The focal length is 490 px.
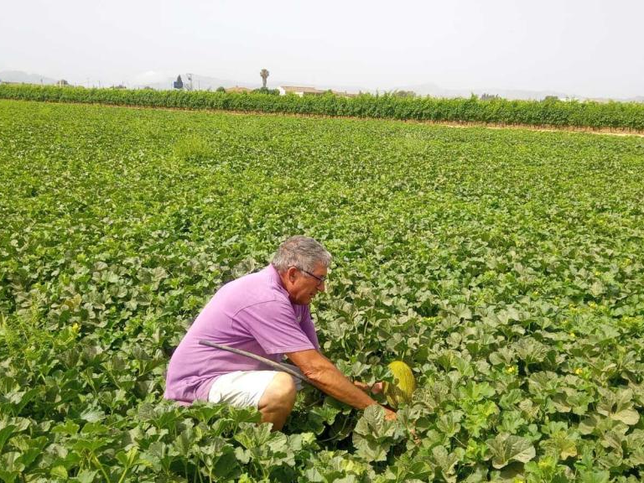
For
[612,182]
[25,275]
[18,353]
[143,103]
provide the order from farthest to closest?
[143,103] > [612,182] > [25,275] > [18,353]

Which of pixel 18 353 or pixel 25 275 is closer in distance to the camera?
pixel 18 353

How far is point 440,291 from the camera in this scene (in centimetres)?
471

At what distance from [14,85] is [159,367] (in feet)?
233

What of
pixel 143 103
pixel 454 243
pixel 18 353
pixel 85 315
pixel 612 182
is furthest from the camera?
pixel 143 103

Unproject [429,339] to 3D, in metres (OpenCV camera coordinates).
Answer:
(0.84, 0.75, 3.72)

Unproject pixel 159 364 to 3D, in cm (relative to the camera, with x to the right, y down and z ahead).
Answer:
(-110, 84, 341)

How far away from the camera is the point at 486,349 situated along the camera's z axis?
3567 mm

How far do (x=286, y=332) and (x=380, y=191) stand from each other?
7.08 metres

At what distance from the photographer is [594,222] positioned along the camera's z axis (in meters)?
7.31

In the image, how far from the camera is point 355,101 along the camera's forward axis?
43.5 m

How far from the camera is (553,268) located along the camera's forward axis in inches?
207

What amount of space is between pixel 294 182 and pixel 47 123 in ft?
57.7

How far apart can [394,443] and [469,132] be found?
2668 cm

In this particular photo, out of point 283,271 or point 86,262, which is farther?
point 86,262

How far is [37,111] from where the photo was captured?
105ft

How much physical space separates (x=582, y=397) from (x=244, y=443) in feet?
6.47

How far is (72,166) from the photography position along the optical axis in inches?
461

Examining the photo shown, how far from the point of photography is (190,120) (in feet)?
101

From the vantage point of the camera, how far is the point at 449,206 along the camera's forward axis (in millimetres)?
8362

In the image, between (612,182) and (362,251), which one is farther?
(612,182)

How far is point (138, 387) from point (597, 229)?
6.57 meters

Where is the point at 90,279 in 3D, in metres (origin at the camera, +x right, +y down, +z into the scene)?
(-2.29, 0.38, 5.02)
